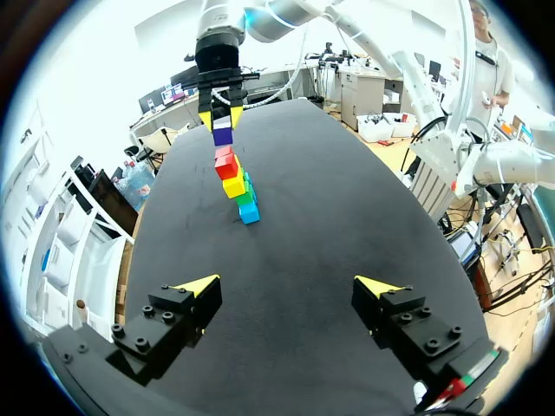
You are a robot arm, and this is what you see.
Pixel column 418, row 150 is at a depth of 51.6cm.
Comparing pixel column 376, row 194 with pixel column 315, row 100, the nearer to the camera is pixel column 376, row 194.
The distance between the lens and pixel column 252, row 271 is 28.5cm.
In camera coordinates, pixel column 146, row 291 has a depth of 27.0cm.
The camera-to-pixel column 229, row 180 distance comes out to 29.5cm.
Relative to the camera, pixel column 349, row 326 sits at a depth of 21.0cm.
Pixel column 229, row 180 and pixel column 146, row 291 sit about 29.2cm from each other.
